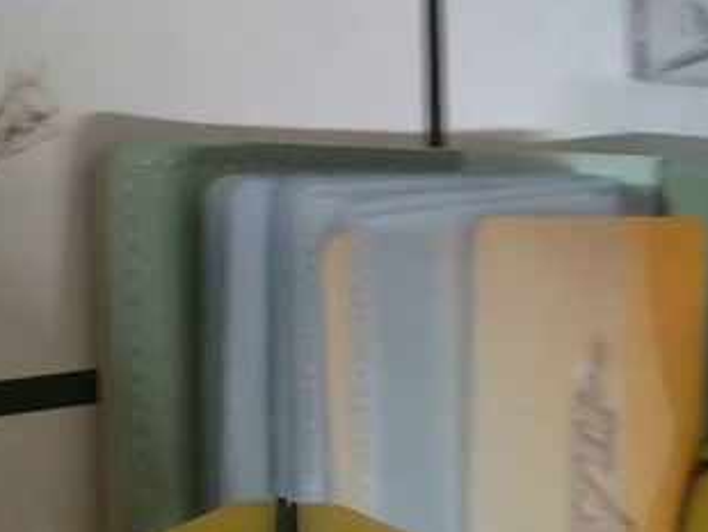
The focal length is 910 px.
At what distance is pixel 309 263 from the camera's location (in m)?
0.102

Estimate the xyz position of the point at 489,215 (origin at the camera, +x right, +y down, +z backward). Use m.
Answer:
(0.018, -0.007, -0.121)

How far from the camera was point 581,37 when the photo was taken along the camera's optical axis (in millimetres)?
156

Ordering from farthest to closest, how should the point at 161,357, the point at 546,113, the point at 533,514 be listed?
the point at 546,113
the point at 533,514
the point at 161,357

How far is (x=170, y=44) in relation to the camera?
10.7cm

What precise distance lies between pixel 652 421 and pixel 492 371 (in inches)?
1.58

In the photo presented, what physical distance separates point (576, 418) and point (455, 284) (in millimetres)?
33

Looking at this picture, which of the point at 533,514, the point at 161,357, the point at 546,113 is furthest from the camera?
the point at 546,113

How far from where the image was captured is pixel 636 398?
0.145m

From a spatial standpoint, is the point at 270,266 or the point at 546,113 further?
the point at 546,113

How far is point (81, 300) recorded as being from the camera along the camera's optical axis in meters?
0.102

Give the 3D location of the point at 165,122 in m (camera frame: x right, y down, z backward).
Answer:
(-0.023, -0.017, -0.107)

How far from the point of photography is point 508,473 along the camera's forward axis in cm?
12.5

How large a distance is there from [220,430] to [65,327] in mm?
21

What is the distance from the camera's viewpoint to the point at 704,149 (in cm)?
18.0

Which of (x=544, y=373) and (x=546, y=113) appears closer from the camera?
(x=544, y=373)

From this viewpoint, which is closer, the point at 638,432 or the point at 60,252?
the point at 60,252

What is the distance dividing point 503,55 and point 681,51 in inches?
1.90

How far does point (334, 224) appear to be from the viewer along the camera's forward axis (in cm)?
10.4

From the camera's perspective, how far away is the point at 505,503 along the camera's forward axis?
0.125 meters

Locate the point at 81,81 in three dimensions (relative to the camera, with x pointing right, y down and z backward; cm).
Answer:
(-3.1, -2.1, -10.0)

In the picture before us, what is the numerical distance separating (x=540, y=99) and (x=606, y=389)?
0.047 m

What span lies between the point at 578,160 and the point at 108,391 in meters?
0.083
